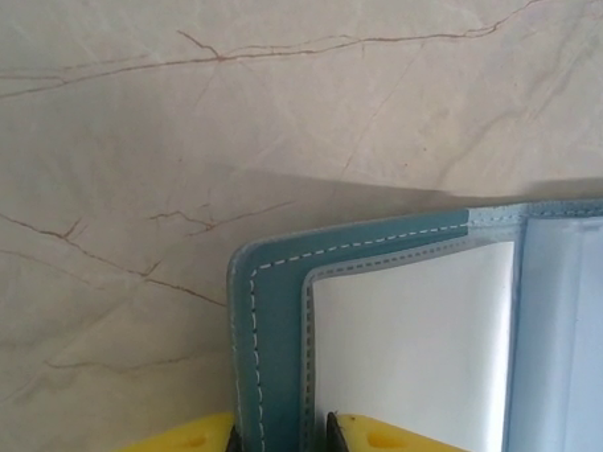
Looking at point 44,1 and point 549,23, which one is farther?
point 549,23

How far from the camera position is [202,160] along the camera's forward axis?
0.298ft

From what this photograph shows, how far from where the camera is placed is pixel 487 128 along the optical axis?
0.375ft

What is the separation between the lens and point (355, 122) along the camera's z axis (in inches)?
4.00

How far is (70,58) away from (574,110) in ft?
0.357

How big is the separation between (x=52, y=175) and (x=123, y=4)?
0.029 metres

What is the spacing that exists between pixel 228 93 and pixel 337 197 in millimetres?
29

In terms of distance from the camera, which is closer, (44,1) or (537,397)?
(44,1)

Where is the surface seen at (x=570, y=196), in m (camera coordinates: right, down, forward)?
(0.065, -0.007, 0.127)

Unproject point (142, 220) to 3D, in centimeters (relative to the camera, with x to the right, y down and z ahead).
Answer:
(-2.7, -0.1, 8.8)

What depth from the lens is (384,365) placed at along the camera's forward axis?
4.18 inches

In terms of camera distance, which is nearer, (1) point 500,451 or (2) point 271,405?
(2) point 271,405

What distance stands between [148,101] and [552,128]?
90 millimetres

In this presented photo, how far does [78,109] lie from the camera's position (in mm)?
82

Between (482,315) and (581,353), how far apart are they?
0.030 m

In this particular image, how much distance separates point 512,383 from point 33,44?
122mm

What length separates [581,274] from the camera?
12.1 centimetres

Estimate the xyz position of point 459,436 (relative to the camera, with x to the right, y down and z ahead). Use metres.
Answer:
(0.036, 0.048, 0.118)

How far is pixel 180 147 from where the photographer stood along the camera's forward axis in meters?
0.089

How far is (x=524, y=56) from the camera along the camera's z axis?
0.116m

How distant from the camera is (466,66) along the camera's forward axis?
110 mm
